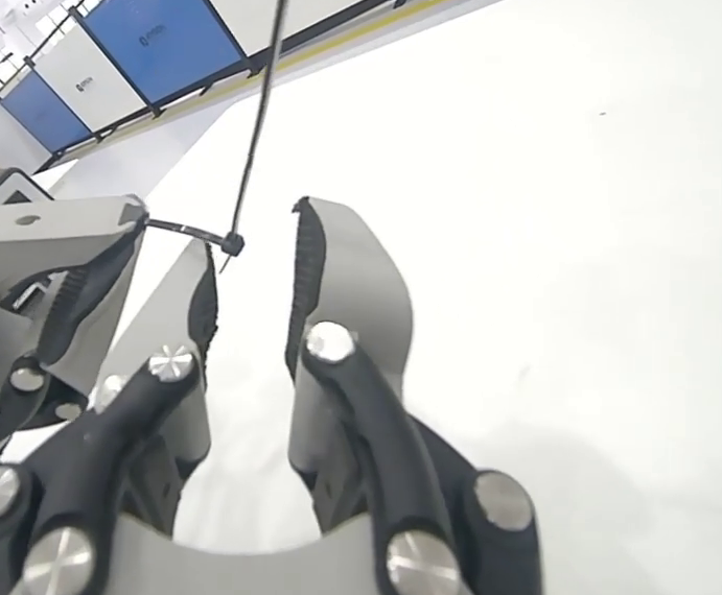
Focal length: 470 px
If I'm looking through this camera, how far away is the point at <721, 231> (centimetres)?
22.3 centimetres
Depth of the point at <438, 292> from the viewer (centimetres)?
27.4 centimetres
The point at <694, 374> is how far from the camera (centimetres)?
19.6 centimetres
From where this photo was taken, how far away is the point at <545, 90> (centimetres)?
33.7 centimetres
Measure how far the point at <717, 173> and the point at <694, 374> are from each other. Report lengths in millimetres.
106 millimetres
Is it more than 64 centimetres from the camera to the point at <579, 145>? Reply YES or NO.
NO
